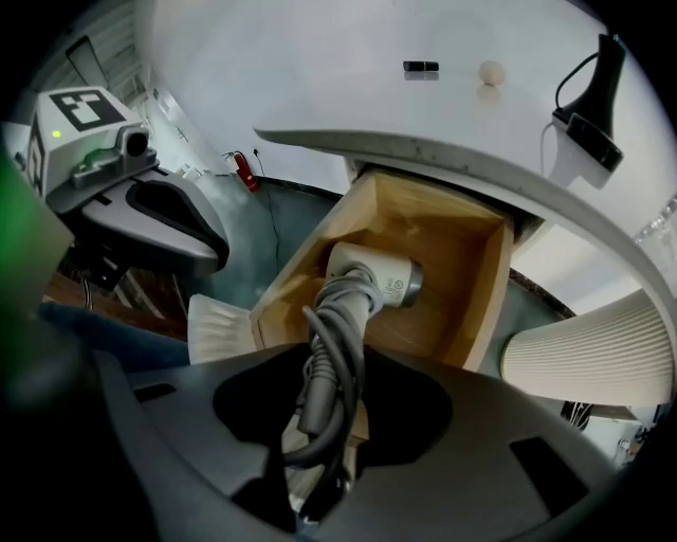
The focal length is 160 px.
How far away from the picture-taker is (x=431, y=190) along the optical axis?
189mm

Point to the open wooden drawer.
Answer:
(487, 287)

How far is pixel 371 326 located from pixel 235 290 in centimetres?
115.7

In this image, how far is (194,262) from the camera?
0.265ft

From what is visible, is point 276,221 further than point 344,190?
Yes

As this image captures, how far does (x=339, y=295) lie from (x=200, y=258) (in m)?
0.099

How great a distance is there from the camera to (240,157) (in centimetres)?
124.4

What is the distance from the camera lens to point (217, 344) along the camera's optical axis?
0.112 m

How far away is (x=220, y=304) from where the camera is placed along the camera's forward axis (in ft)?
0.459

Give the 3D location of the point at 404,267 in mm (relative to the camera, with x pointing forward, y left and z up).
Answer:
(155, -69, -2)

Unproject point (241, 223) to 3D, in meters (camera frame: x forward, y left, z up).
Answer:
(1.376, 0.920, 0.398)

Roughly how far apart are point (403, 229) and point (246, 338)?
0.297m

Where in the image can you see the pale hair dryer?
[370,281]

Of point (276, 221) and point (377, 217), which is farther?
point (276, 221)

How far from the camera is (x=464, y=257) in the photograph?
0.222 metres

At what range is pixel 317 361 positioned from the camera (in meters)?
0.082

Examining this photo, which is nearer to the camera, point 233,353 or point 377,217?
point 233,353

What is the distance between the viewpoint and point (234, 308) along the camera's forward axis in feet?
0.514

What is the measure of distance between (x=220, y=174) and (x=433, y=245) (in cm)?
324.2
